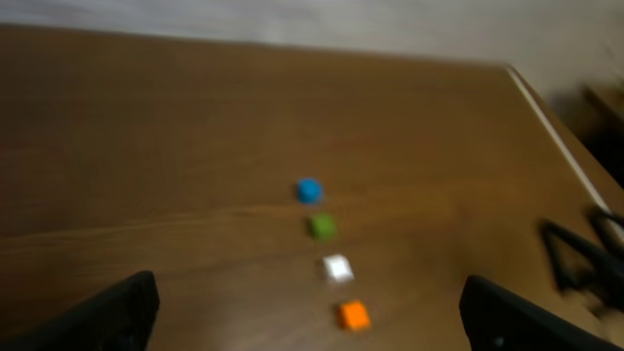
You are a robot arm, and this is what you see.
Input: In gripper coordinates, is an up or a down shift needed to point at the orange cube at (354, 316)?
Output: down
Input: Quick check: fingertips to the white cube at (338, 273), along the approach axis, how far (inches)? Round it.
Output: 9 in
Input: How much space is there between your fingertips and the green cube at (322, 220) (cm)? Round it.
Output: 34 cm
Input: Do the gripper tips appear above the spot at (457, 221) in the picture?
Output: no
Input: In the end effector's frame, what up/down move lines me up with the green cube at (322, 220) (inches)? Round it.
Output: down by 7 in
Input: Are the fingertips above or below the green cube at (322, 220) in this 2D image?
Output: below
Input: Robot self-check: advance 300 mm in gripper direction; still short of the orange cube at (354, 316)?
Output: no
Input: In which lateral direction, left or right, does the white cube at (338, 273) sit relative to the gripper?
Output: right
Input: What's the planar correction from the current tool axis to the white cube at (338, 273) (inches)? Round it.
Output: right by 1 in and down by 9 in
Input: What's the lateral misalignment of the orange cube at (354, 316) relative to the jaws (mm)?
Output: right by 47 mm
